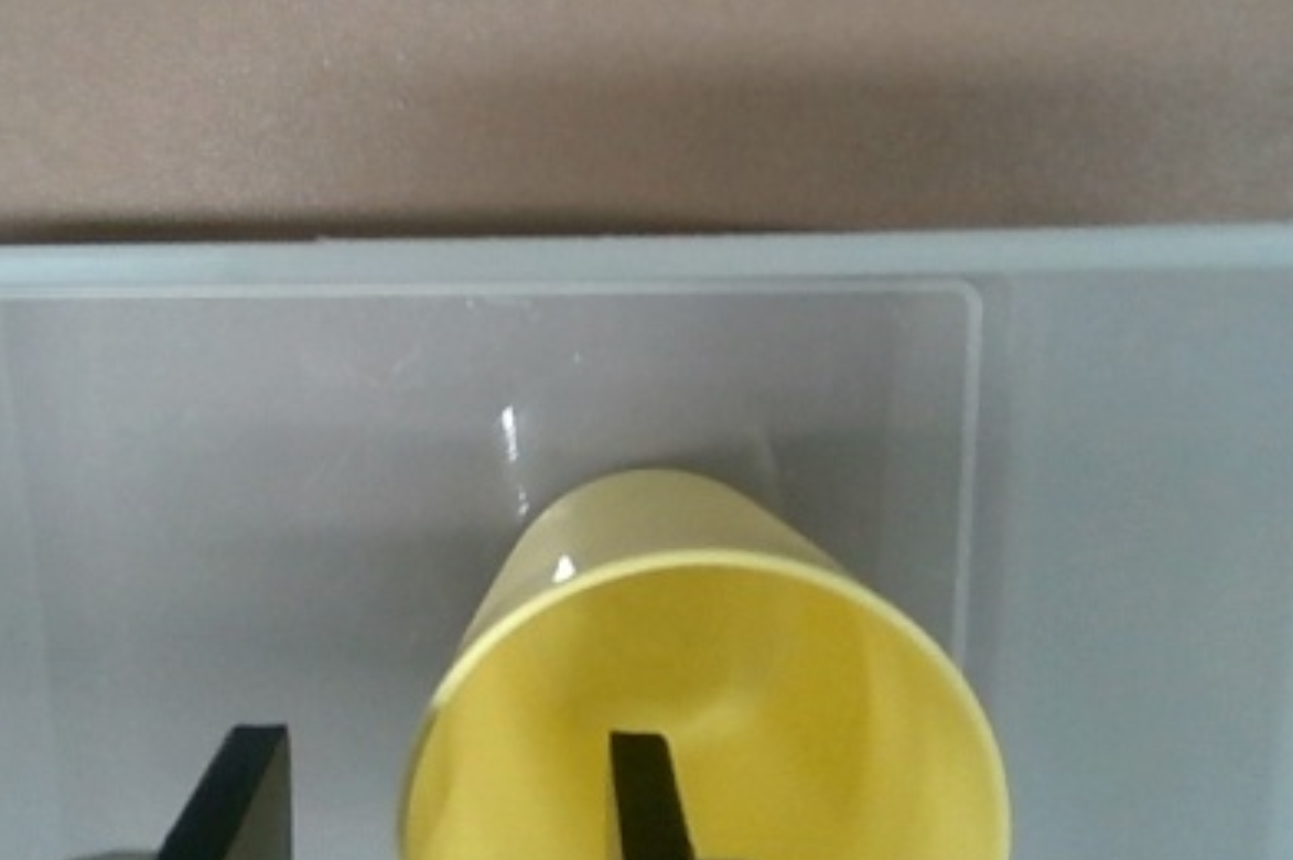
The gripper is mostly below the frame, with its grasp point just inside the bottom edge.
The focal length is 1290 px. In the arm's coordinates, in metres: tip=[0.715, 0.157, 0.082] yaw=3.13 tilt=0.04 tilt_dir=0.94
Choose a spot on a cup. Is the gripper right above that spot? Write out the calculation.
Cup: pixel (732, 765)
Where the gripper would land: (452, 811)
Error right in the image ~ 0.046 m
Error up in the image ~ -0.019 m (measured parallel to the ground, though from here the point appears above the landing spot)
Image right, in the arm's axes = (cos(yaw), sin(yaw)) = (cos(3.13), sin(3.13)) = (-1.000, 0.012)
Image up, in the arm's axes = (-sin(yaw), cos(yaw)) = (-0.012, -1.000)
Move = error right * image right + error up * image up = 0.046 * (-1.000, 0.012) + (-0.019) * (-0.012, -1.000) = (-0.046, 0.020) m
Goal = tip + move = (0.715, 0.157) + (-0.046, 0.020) = (0.669, 0.177) m
Length of the move = sqrt((-0.046)**2 + 0.020**2) = 0.050 m
Lined up (within 0.02 m)? 0.050 >= 0.02, so no
